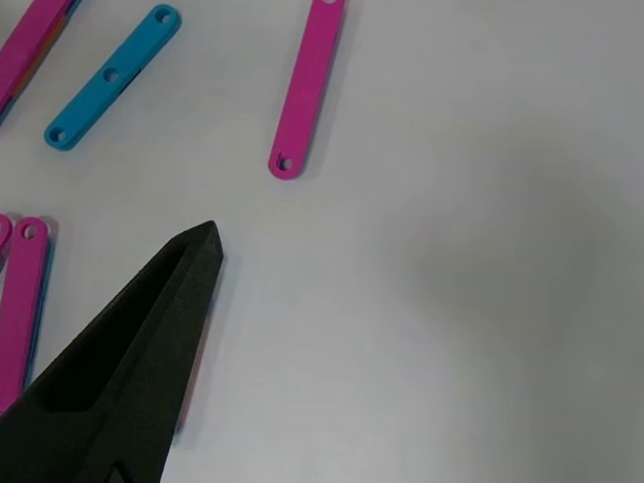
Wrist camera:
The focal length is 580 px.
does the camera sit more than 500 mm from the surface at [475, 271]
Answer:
nope
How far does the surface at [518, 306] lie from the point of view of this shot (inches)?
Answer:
12.7 in
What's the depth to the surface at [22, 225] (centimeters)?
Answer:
37.3 cm
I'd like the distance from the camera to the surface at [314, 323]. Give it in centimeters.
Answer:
34.2 cm
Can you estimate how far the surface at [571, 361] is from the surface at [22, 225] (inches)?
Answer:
13.2 in
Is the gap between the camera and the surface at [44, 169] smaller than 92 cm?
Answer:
yep
